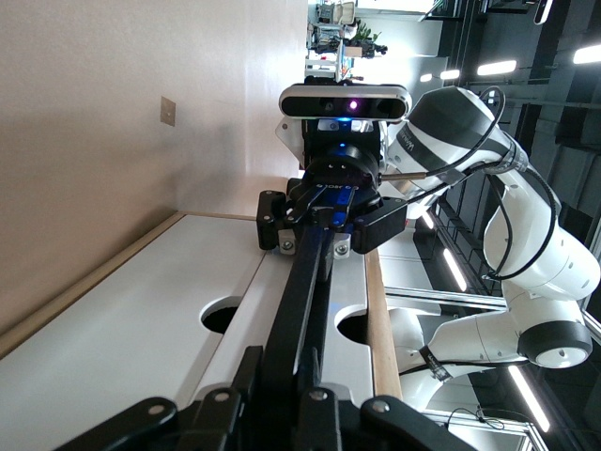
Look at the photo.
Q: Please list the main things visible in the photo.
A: Robot arm, camera, black mechanical parts, cables, white panels, wall, lights
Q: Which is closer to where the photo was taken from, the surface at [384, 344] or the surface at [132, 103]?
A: Between the surface at [132, 103] and the surface at [384, 344], the nearer to the camera turns out to be the surface at [384, 344].
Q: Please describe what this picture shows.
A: The picture, which appears turned on its side, shows a jointed robot arm with a camera and black mechanical parts beside white panels with rounded cutouts, in an indoor space.
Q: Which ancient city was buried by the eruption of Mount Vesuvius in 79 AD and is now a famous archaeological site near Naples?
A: The city was Pompeii.
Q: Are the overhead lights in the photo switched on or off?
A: They are switched on.
